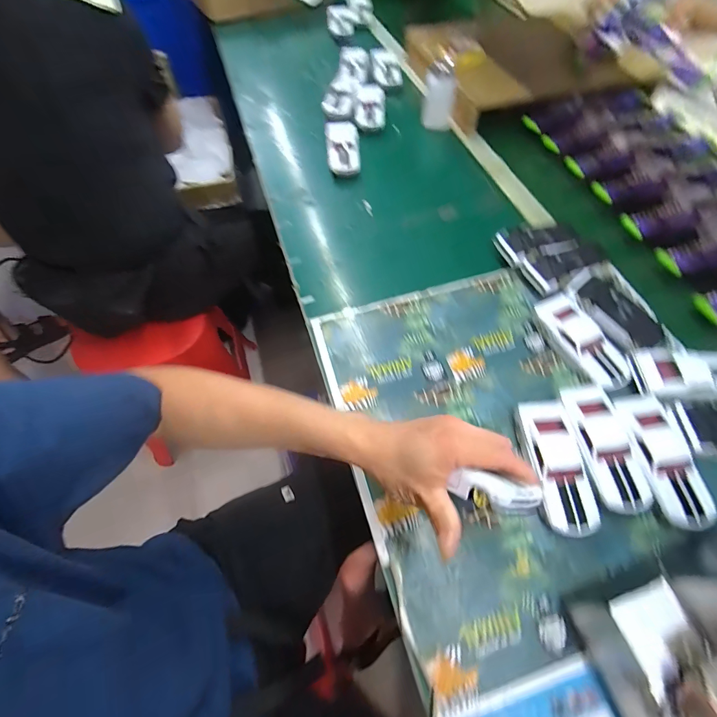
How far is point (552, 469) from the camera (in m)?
0.372
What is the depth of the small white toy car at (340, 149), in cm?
67.6
